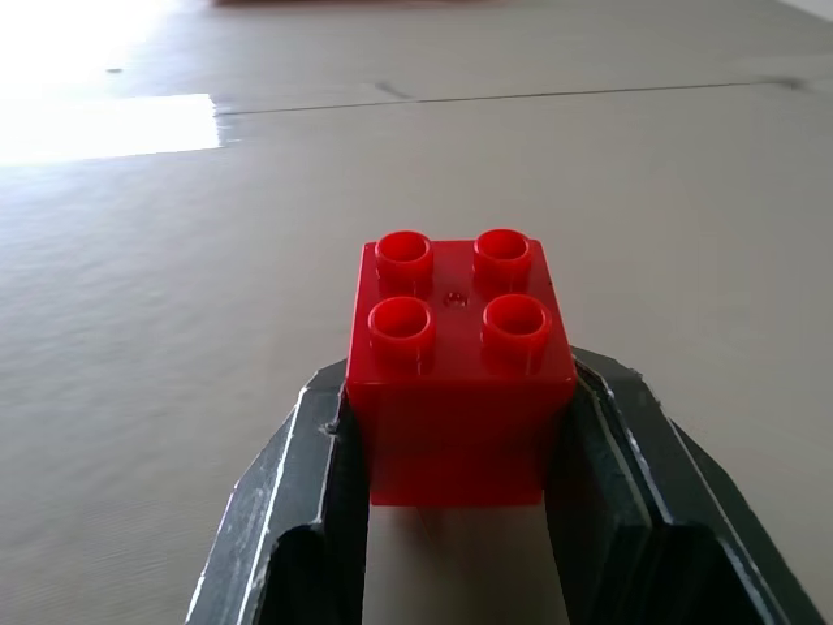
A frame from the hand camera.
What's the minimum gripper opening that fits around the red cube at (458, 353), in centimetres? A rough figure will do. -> Around 3 cm
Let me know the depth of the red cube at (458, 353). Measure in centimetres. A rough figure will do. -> Around 7 cm
